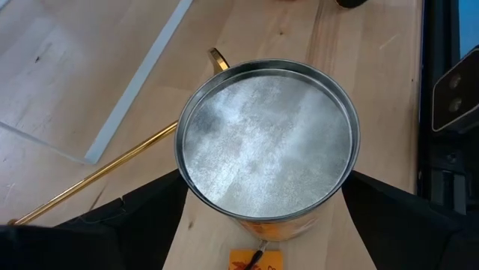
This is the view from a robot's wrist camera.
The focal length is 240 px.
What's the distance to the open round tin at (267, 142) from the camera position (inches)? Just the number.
3.8

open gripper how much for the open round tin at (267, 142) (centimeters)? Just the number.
7.1

